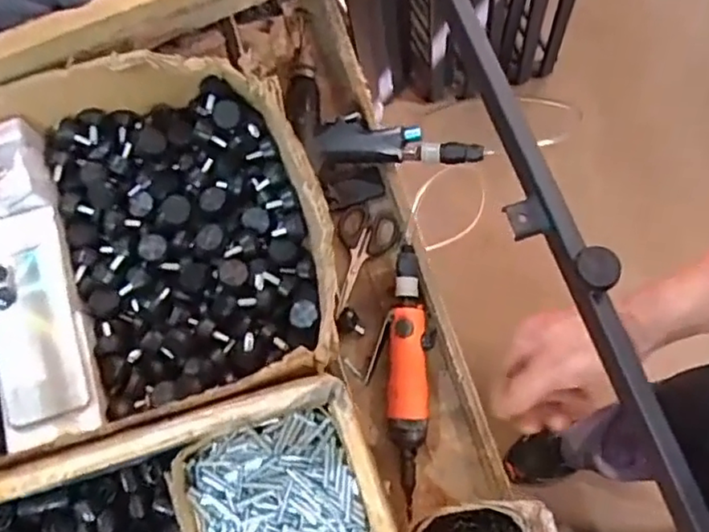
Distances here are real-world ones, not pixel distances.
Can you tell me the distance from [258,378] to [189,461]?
111mm

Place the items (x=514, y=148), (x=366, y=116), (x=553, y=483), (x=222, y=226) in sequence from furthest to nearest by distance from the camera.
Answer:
1. (x=553, y=483)
2. (x=366, y=116)
3. (x=222, y=226)
4. (x=514, y=148)

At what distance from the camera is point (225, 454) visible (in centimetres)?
56.4

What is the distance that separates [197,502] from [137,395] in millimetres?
113

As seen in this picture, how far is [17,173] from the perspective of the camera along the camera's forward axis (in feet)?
1.94

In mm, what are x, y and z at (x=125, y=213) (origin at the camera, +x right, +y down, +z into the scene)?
(-227, -52, 634)

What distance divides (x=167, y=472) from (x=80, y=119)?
0.36 meters

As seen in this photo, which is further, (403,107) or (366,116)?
(403,107)

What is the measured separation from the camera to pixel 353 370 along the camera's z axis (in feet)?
2.30

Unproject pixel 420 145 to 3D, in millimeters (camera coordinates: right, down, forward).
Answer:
(72, -131, 697)

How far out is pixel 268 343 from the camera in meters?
0.59

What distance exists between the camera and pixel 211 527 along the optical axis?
0.56m

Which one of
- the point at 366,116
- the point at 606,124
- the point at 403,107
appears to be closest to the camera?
the point at 366,116

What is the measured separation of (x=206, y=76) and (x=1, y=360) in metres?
0.33

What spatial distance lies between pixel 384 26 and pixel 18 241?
33.88 inches

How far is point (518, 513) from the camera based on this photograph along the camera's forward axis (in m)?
0.56

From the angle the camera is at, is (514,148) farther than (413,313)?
No

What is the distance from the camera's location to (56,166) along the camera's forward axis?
644mm

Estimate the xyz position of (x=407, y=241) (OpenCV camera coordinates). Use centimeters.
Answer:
(6.1, -2.8, 74.3)

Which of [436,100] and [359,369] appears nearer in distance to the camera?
[359,369]

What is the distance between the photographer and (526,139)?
49.9cm

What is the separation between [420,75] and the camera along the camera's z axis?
1577mm

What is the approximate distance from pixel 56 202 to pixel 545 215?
0.46 m
